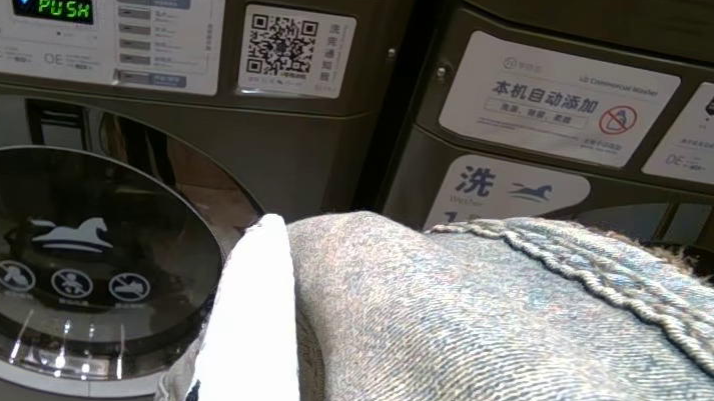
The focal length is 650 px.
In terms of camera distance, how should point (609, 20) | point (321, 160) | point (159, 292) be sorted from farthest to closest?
point (159, 292)
point (321, 160)
point (609, 20)

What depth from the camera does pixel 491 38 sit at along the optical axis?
619 millimetres

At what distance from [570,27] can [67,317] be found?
706 millimetres

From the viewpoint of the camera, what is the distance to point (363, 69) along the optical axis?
65.3cm

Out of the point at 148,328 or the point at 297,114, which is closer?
the point at 297,114

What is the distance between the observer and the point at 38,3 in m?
0.551

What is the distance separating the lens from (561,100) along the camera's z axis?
65.2 centimetres

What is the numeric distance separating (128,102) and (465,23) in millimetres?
326

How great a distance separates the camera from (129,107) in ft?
2.080

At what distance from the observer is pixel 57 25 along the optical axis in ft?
1.862

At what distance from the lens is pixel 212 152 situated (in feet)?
2.252

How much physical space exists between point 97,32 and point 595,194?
0.525m

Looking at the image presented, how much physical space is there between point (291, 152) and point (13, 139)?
29.6cm

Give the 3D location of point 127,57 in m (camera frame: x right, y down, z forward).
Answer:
(-0.214, -0.134, 0.596)

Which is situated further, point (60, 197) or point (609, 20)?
point (60, 197)

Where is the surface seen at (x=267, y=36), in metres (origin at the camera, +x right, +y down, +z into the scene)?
(-0.084, -0.150, 0.609)

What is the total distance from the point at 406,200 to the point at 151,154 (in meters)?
0.288

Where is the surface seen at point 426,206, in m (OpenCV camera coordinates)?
(0.074, 0.008, 0.746)

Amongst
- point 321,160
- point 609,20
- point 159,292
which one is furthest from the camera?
point 159,292

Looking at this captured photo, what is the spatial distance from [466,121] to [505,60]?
71 mm

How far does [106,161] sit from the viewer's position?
690 millimetres

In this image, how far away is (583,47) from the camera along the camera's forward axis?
0.618 m

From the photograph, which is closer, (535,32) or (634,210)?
(535,32)
